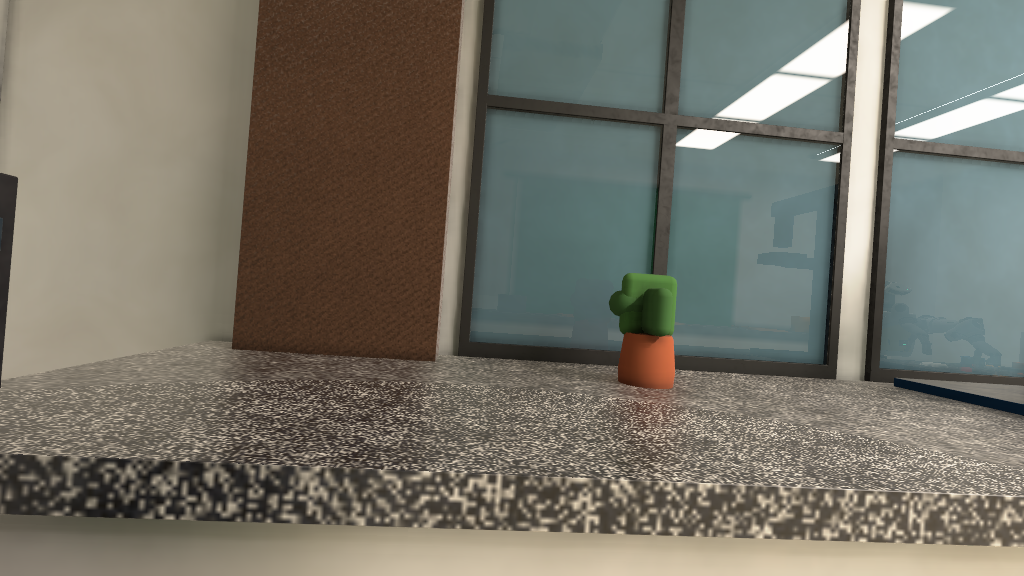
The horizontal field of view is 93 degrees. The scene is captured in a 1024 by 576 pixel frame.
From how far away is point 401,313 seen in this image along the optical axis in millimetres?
1482

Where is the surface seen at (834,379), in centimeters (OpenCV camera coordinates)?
(117.1, 33.2, 176.5)

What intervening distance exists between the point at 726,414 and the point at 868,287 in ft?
3.871

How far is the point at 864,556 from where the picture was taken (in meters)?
0.709

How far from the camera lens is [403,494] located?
595 millimetres

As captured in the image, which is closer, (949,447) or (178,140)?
(949,447)

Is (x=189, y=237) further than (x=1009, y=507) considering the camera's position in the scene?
Yes

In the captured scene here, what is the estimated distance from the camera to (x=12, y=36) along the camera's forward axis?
1.559 meters

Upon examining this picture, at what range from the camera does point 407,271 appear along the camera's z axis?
4.869 ft

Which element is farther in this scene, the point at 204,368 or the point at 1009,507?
the point at 204,368

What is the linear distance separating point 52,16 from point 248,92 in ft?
2.127

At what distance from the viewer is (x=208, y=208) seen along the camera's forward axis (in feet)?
5.274

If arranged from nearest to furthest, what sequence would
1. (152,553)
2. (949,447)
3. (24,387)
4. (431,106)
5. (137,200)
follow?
(152,553), (24,387), (949,447), (431,106), (137,200)

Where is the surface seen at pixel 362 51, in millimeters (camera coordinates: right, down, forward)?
(-454, -718, 1476)

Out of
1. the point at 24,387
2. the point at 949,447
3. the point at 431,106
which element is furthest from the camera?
the point at 431,106

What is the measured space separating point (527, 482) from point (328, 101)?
131.0 centimetres

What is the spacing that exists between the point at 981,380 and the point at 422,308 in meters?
2.070

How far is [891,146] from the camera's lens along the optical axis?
1.786 metres

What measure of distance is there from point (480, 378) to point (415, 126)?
0.793m

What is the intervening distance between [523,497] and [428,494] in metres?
0.118

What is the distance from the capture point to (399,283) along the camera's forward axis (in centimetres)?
148.2

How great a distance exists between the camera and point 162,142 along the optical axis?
1.596m

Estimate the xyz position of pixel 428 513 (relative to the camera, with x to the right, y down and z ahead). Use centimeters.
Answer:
(-10.3, 27.7, 59.7)
